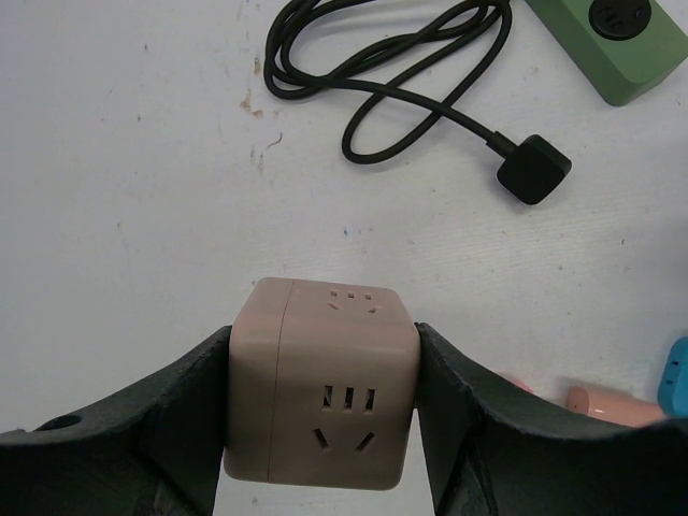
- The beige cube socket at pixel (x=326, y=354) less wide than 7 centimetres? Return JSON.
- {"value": true}
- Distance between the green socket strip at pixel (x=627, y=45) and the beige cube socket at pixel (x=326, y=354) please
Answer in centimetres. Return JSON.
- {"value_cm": 28.6}
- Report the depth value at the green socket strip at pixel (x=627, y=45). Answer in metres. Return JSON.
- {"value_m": 0.265}
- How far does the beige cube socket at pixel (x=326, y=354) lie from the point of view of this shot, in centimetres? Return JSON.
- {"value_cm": 12.0}
